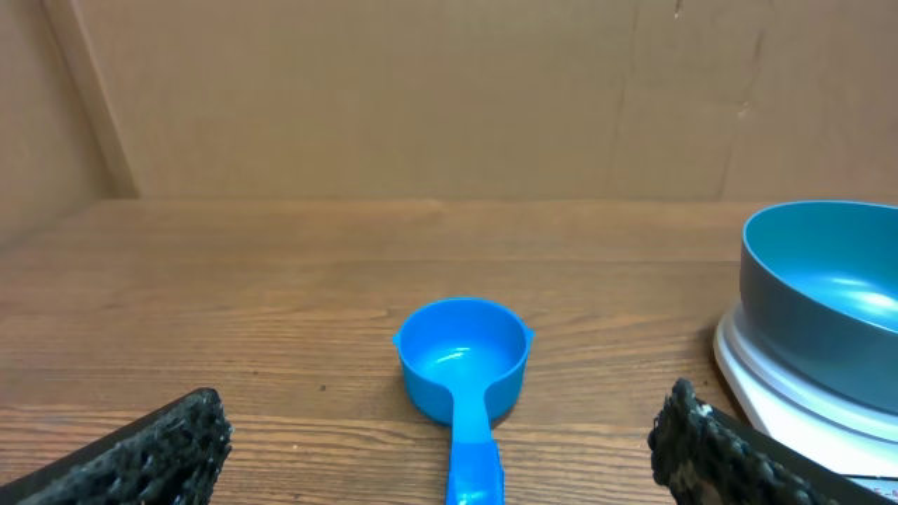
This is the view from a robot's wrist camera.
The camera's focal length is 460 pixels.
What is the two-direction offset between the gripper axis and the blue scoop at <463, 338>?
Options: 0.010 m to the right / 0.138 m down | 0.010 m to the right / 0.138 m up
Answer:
0.010 m to the right / 0.138 m down
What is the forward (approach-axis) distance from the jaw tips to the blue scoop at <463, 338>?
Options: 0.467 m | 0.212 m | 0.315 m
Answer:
0.212 m
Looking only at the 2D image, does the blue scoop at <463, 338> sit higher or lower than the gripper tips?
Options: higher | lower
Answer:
higher
